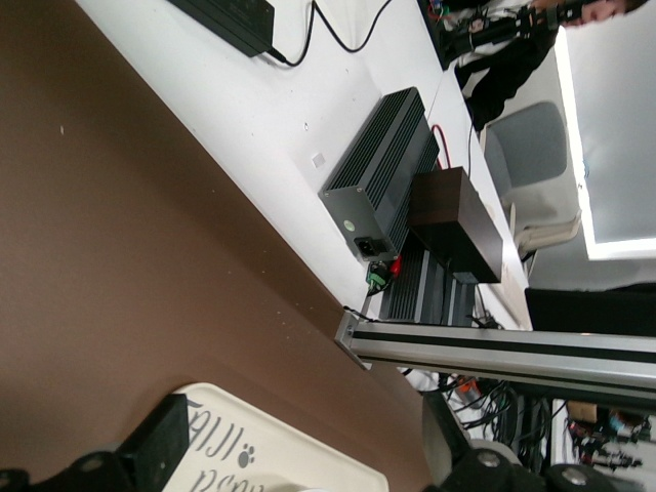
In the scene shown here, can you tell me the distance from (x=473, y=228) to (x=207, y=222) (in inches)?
13.78

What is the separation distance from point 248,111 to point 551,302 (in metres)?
0.744

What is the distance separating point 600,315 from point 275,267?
2.371ft

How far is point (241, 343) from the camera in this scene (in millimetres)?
354

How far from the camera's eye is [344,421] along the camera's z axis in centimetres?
47.3

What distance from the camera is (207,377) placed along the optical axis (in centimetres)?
32.3

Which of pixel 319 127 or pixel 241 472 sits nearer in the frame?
pixel 241 472

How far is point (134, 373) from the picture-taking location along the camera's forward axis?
27.5 centimetres

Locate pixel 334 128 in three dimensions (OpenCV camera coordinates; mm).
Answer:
(4, -153, 498)

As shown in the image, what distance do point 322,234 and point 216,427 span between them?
0.761 feet

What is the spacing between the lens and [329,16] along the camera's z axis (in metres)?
0.504

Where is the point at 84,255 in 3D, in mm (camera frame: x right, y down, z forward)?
(-159, 3, 254)

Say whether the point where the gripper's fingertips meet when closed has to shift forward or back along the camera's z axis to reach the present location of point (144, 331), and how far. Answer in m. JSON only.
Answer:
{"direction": "forward", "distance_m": 0.118}

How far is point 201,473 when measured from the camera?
309mm

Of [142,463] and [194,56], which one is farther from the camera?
[194,56]

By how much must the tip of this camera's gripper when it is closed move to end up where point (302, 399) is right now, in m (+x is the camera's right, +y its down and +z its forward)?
(-0.020, 0.093, 0.251)

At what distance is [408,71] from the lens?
0.694 meters

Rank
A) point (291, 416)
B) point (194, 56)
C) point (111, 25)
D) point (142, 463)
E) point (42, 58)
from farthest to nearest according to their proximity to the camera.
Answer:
point (291, 416), point (194, 56), point (111, 25), point (42, 58), point (142, 463)

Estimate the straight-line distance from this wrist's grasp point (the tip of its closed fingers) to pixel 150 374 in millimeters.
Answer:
172

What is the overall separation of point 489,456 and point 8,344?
0.250 m

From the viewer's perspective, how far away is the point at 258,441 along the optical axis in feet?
1.175

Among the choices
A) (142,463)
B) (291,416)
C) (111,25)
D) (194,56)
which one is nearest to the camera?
(142,463)

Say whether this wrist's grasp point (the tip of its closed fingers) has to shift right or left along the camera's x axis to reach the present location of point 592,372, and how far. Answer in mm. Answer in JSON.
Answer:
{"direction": "right", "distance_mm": 228}

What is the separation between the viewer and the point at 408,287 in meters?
0.555

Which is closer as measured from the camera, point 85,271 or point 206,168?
point 85,271

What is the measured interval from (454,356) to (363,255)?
0.171 meters

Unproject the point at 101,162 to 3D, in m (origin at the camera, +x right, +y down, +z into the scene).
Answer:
(-0.155, -0.060, 0.266)
